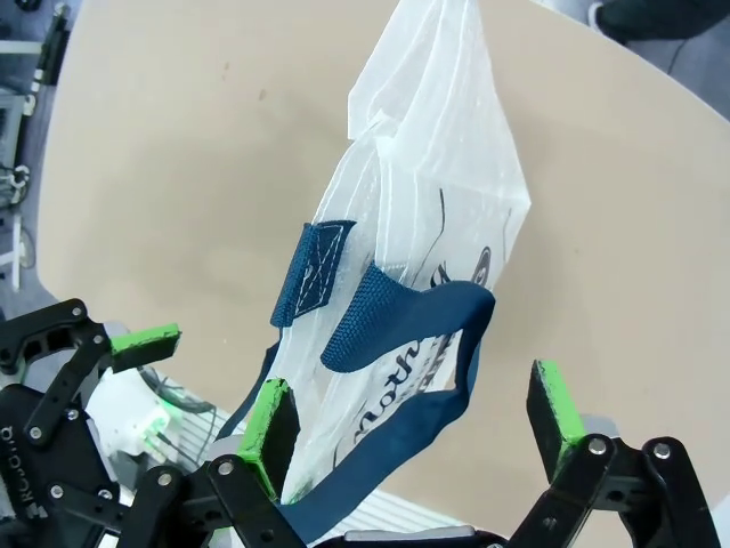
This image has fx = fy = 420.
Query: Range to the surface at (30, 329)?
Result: The depth is 18.9 cm.
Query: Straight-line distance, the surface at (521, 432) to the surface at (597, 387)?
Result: Around 9.8 cm, point to point.
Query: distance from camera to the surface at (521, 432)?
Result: Maybe 42.2 cm.
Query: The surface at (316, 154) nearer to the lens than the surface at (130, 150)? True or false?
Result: true
